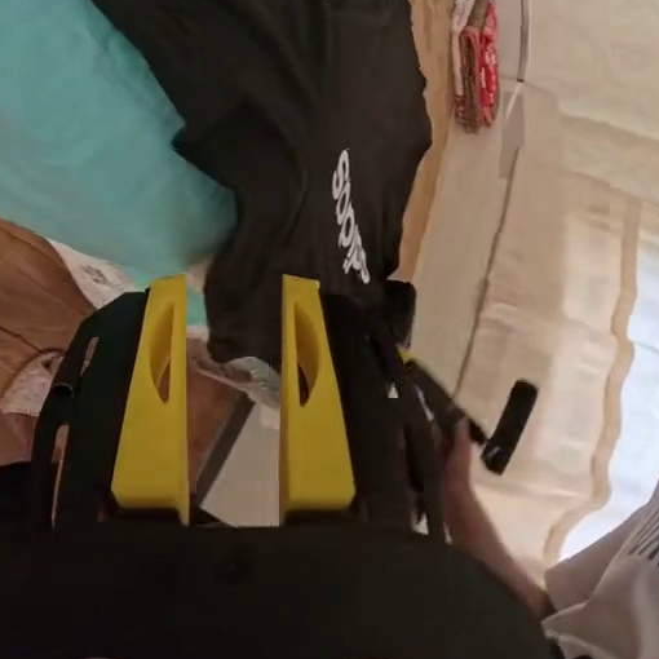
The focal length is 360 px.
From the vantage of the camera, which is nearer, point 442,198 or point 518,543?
point 518,543

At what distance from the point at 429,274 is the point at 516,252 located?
0.372m

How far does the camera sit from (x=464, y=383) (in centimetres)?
125.4

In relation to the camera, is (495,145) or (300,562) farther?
(495,145)

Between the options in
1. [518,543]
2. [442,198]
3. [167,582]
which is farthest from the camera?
[442,198]

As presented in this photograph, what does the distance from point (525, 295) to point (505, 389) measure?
0.360m

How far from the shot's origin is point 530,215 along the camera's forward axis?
4.597 ft

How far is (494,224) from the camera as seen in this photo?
1.418 meters

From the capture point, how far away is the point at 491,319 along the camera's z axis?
1.302 m

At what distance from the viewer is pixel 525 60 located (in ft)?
5.027

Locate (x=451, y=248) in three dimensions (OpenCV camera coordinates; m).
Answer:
(0.495, -0.308, 1.414)

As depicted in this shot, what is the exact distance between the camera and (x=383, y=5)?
0.384 meters

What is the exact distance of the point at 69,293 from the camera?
0.737 meters

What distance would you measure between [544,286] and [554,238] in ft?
0.760

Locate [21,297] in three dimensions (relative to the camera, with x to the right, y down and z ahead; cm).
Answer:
(-69.9, -5.7, 63.3)

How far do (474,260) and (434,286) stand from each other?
200 mm

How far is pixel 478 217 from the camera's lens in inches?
56.57

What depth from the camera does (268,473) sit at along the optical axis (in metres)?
1.501

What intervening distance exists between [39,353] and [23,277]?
209 millimetres

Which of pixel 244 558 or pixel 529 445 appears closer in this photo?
pixel 244 558

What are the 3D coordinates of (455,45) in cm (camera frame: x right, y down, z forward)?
(57.6, -109.6, 116.9)

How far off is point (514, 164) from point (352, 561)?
1.848 m

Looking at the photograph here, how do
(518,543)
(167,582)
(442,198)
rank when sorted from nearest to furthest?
(167,582), (518,543), (442,198)
